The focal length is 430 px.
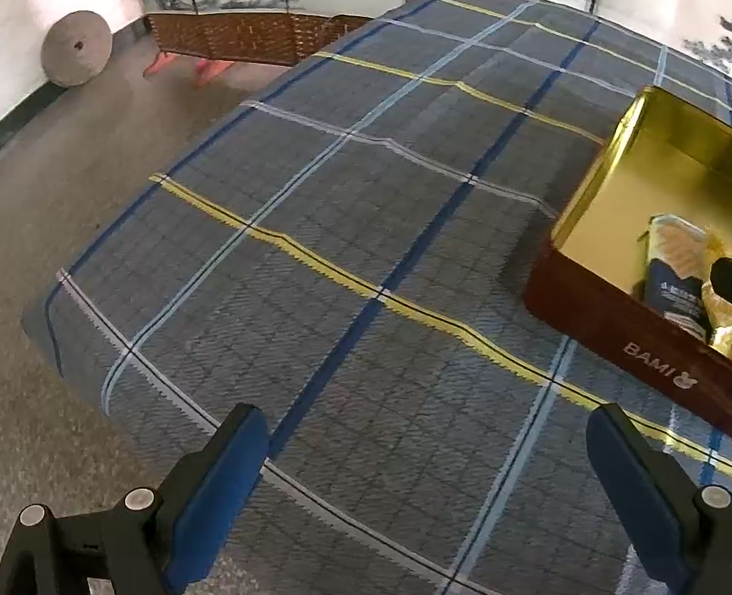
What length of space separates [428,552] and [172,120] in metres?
1.794

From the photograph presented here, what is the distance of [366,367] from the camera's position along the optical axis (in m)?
0.214

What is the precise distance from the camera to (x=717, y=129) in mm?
247

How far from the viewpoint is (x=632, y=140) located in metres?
0.295

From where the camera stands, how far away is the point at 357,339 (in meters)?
0.223

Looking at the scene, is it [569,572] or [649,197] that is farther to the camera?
[649,197]

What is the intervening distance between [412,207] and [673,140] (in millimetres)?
247

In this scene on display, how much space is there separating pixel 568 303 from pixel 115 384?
0.831 feet

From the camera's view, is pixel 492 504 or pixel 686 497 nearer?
pixel 686 497

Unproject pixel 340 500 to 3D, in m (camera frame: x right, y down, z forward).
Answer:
(-0.014, 0.091, 0.178)

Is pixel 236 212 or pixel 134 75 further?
pixel 134 75

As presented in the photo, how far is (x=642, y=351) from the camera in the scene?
0.589 feet

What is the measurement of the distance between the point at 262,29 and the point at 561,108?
4.793 ft

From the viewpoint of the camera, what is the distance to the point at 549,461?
0.178m

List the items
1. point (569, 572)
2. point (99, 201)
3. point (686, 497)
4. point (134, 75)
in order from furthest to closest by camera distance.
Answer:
point (134, 75) > point (99, 201) > point (569, 572) > point (686, 497)

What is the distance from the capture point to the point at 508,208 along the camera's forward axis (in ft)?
0.865

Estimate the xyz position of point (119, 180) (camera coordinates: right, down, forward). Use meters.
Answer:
(-0.923, -0.418, 1.365)

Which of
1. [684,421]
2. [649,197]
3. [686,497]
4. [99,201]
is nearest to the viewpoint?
[686,497]

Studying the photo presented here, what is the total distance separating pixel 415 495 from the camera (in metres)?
0.177

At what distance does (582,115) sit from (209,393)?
0.361 metres

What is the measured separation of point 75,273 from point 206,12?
1.681 metres

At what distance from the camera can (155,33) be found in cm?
163.4

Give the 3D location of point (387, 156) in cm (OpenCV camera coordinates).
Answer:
(1.4, -10.1, 29.8)
